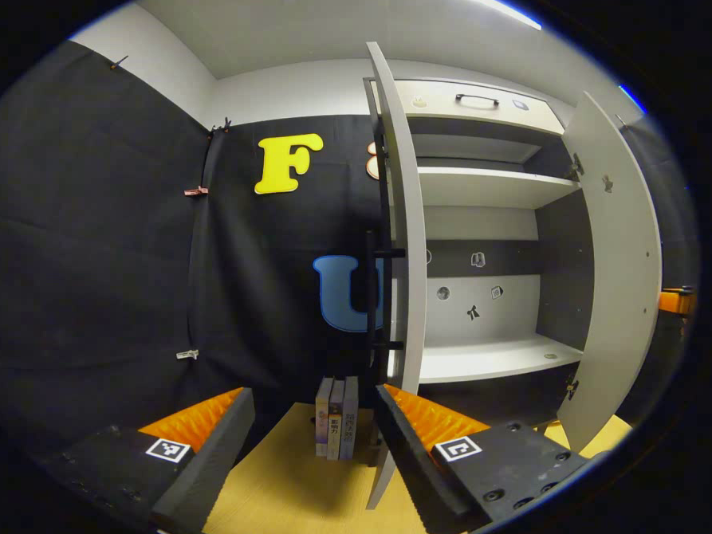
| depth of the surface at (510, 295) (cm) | 67.9 |
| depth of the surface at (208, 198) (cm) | 73.7 |
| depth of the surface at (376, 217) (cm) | 92.3 |
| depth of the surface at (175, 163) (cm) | 60.8 |
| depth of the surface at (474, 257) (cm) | 69.8 |
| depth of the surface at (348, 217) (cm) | 90.8 |
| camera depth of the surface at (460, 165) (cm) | 68.7 |
